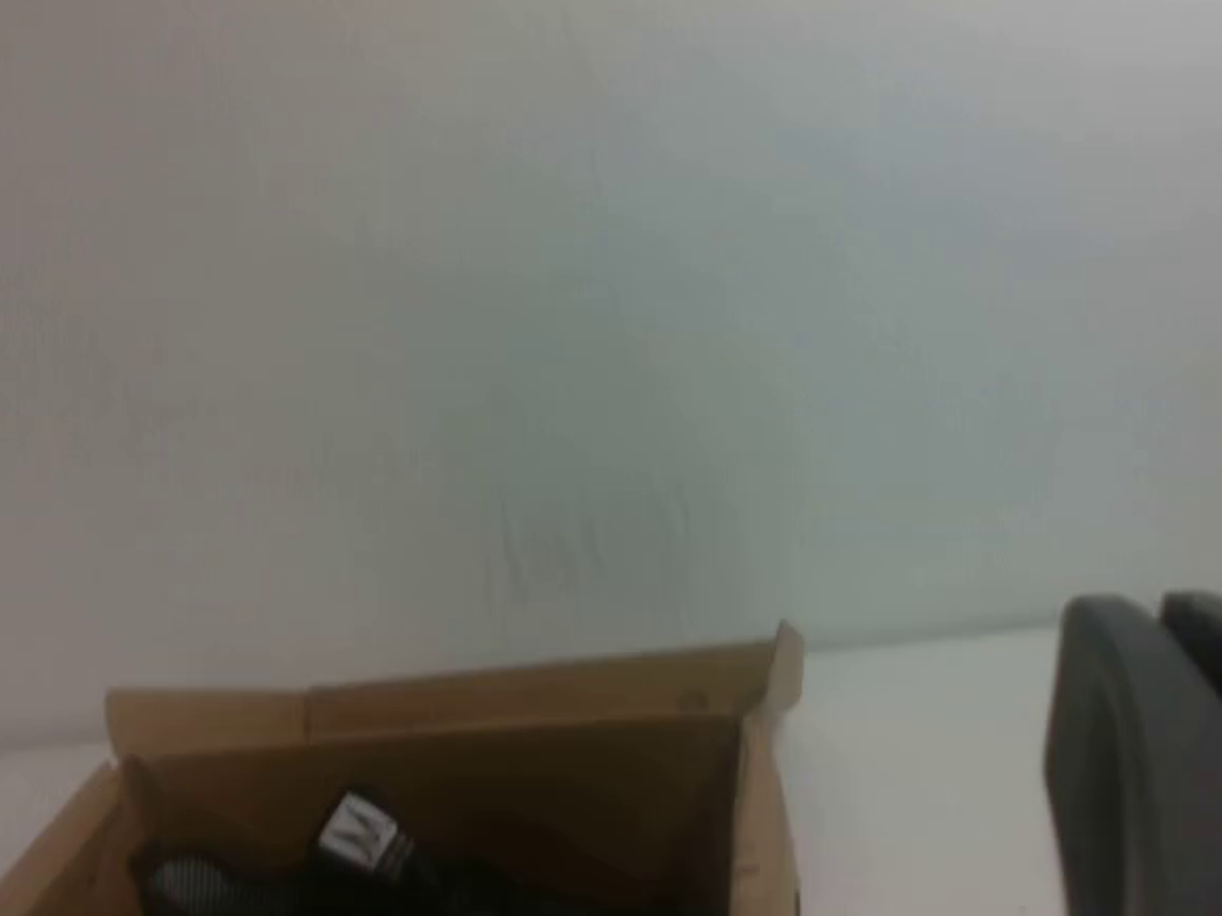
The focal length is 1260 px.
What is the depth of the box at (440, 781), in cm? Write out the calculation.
True size ≈ 32.5 cm
Endpoints: (87, 781), (779, 781)
Apparent size = 779 - 87 = 692 px
Distance = focal length * true size / apparent size = 1260 * 32.5 / 692 = 59.2 cm
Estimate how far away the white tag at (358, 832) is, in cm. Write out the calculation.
True size ≈ 2.7 cm
Endpoints: (332, 817), (386, 849)
Apparent size = sqrt((386 - 332)^2 + (849 - 817)^2) = 63 px
Distance = focal length * true size / apparent size = 1260 * 2.7 / 63 = 54.0 cm
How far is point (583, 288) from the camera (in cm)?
74.4
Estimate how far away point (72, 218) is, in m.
0.734
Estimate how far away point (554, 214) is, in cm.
72.3
